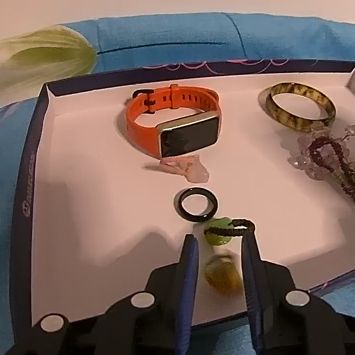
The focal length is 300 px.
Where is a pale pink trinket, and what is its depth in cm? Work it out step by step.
Pixel: (184, 166)
Edge pixels: (166, 172), (205, 168)
Apparent size = sqrt((205 - 166)^2 + (172 - 168)^2) = 39 px
Actual size ≈ 2.4 cm
Depth = focal length * actual size / apparent size = 300 * 2.4 / 39 = 18.5 cm
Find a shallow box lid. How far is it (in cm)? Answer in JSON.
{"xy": [33, 164], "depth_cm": 15.1}
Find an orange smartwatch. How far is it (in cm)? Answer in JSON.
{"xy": [174, 123], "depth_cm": 17.6}
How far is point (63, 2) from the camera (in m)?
0.231
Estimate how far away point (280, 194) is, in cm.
18.0
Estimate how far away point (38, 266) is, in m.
0.117
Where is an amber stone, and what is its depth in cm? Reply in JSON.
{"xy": [221, 273], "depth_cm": 13.5}
